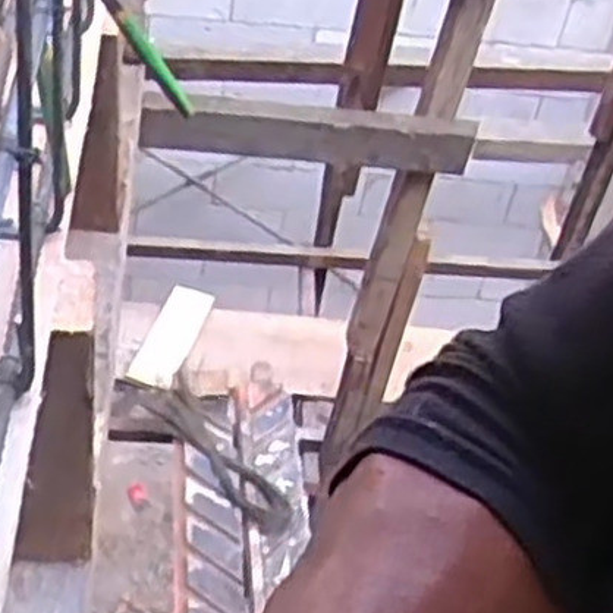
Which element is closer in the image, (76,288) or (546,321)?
(546,321)

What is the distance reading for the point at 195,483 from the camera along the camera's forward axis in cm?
188.5

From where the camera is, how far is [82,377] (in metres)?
0.71

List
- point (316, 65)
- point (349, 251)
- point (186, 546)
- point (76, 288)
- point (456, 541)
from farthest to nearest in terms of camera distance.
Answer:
point (316, 65)
point (349, 251)
point (186, 546)
point (76, 288)
point (456, 541)

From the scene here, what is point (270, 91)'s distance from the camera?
9.451ft

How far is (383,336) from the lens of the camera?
1.82m

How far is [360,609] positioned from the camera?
0.892 ft

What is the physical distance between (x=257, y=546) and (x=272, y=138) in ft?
2.20

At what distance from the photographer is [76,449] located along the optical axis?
0.75 m

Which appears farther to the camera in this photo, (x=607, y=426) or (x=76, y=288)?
(x=76, y=288)

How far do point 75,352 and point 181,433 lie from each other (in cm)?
127.4

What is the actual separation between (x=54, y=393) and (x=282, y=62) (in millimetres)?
2324

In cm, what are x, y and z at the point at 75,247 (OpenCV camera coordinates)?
(-24.8, -6.4, 111.9)

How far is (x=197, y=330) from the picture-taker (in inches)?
87.19

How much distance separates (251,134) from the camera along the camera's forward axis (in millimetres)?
1495

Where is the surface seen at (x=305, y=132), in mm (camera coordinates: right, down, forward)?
(-1, -247, 1494)

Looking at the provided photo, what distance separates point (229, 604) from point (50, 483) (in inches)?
36.16

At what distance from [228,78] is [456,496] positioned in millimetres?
2646

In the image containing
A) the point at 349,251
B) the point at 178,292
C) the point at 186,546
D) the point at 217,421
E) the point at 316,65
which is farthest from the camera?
the point at 316,65

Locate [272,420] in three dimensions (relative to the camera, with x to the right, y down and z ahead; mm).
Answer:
(-66, 211, 1992)

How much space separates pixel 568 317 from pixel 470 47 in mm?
1237

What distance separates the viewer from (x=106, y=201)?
112.0 cm

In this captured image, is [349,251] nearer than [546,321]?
No
